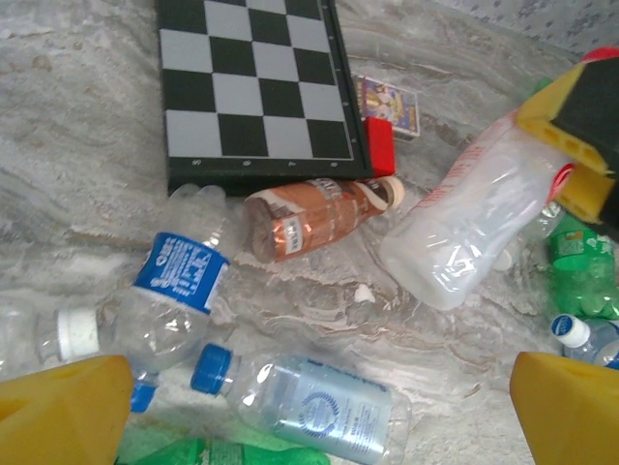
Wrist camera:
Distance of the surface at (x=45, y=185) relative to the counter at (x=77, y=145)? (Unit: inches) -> Approx. 1.6 in.
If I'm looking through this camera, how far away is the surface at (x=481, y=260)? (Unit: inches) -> Approx. 7.9 in.
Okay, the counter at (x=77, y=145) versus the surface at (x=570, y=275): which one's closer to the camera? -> The counter at (x=77, y=145).
